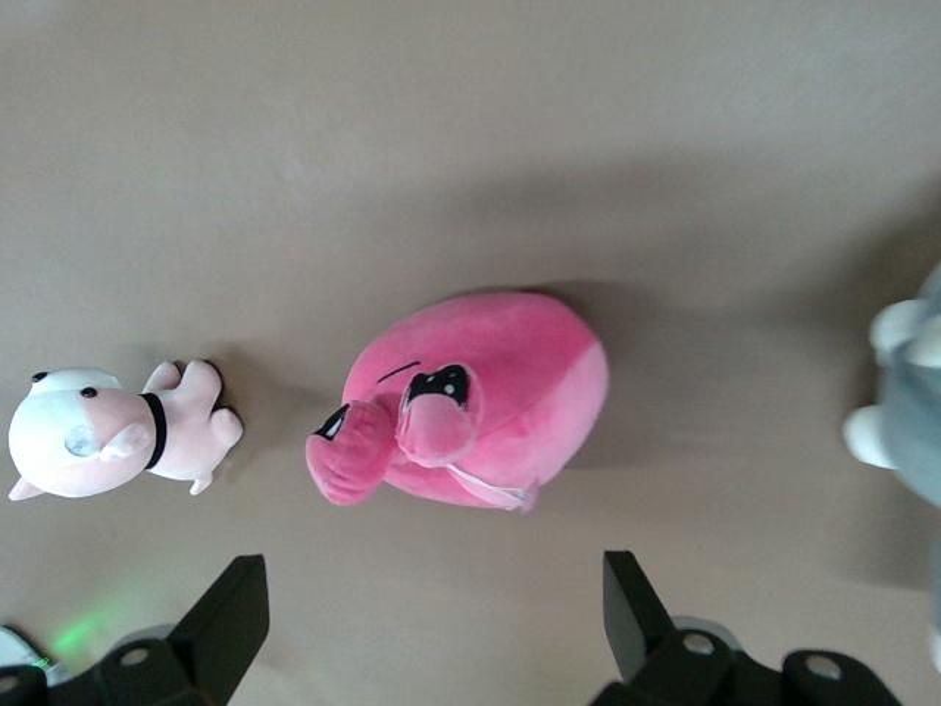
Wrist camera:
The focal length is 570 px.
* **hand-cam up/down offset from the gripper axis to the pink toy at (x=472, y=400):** up by 2.3 centimetres
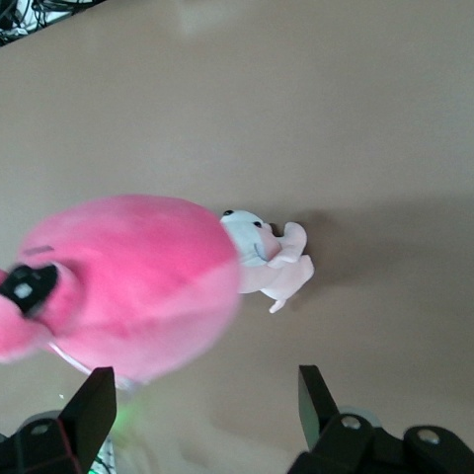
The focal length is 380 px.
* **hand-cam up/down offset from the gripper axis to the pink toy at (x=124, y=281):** up by 1.4 centimetres
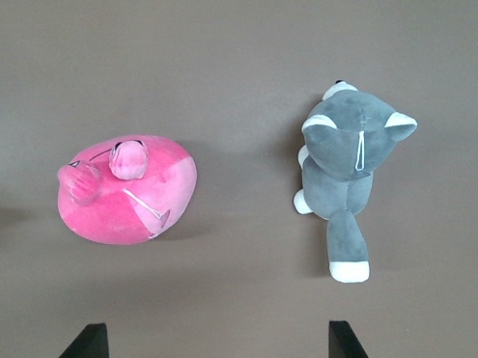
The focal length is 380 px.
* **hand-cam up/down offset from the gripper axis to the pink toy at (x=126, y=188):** up by 3.2 centimetres
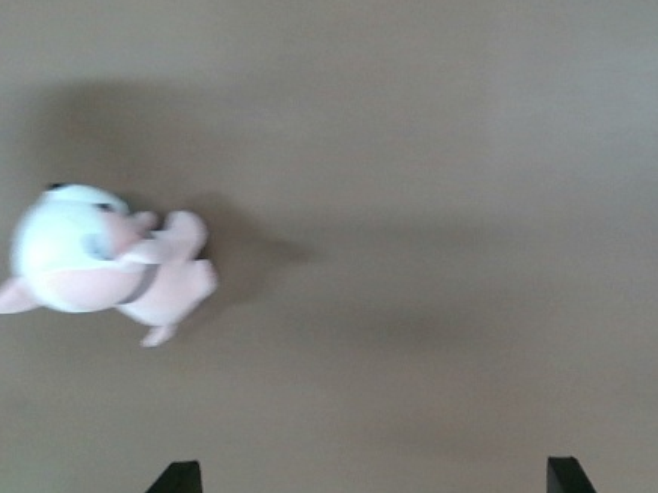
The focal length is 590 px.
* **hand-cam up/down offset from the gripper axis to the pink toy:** up by 2.4 centimetres
